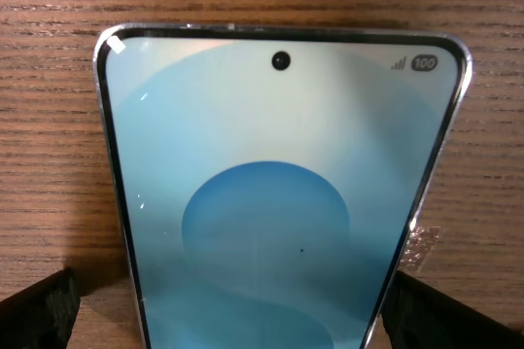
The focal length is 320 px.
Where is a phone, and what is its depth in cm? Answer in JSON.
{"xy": [278, 124], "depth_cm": 6.4}
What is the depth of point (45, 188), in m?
0.08
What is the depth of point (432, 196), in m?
0.08
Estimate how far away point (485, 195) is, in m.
0.08
